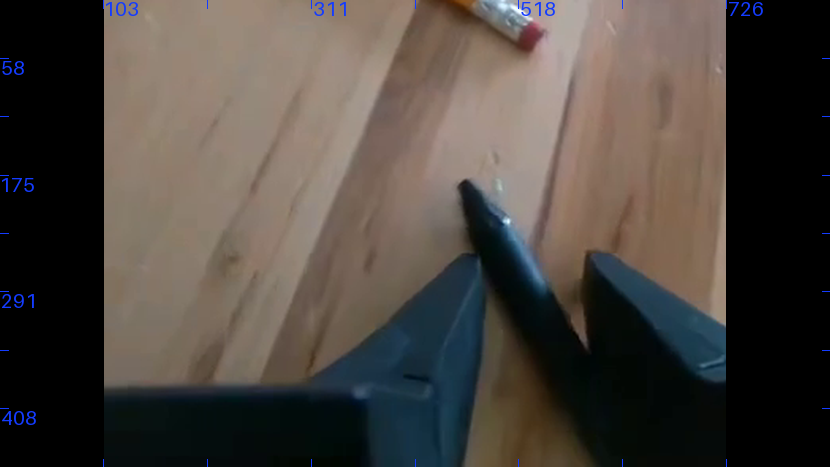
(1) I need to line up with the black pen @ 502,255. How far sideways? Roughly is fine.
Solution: 6mm to the left, more or less.
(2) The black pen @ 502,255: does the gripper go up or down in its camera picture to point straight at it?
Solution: I'd say up.
